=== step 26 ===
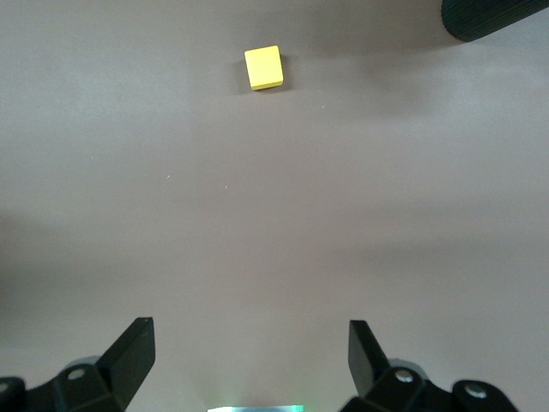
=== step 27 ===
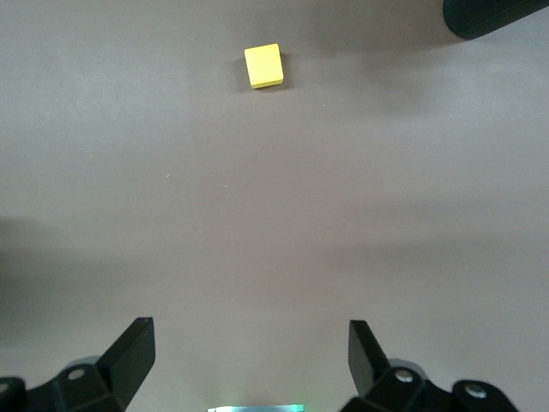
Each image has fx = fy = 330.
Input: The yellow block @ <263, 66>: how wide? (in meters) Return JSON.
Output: {"value_m": 0.050}
